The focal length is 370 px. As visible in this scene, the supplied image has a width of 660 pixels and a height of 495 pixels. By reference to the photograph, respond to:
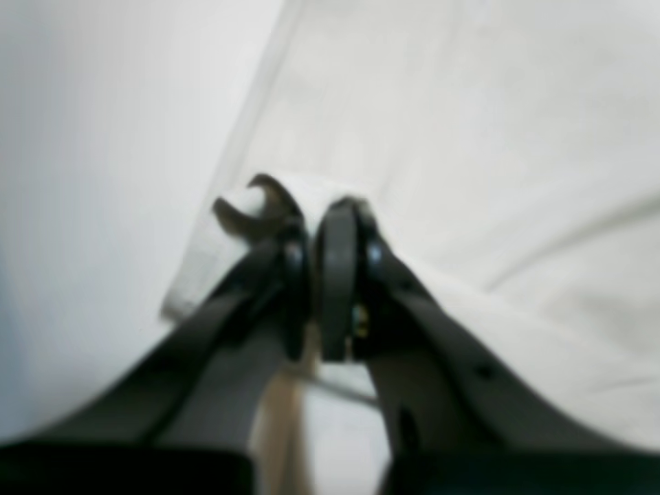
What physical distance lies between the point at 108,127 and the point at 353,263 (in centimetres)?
12.3

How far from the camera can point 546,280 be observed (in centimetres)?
16.9

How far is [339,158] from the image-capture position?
0.160 m

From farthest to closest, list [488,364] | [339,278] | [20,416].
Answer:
[20,416]
[339,278]
[488,364]

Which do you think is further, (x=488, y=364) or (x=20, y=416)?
(x=20, y=416)

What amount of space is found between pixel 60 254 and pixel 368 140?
137 mm

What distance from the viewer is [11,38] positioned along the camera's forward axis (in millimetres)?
148

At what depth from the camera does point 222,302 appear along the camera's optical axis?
79mm

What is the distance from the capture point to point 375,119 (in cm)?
16.2

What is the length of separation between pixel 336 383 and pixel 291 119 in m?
0.114

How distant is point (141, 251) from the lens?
0.153 meters

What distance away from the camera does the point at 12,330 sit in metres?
0.148

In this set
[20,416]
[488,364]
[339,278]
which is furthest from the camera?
[20,416]

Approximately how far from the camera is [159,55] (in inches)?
6.02

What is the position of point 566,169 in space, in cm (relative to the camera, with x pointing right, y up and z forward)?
(10.6, 3.5, 17.0)

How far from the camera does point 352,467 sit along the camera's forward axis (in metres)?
0.161

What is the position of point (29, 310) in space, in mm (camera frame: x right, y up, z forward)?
(-123, -26, 149)

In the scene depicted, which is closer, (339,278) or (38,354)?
(339,278)

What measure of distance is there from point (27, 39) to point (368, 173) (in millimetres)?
150

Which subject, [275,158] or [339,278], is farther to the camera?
[275,158]

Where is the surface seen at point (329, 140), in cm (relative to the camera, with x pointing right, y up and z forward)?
(0.0, 4.6, 16.0)

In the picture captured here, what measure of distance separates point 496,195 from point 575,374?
89mm

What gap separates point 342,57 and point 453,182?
72 millimetres
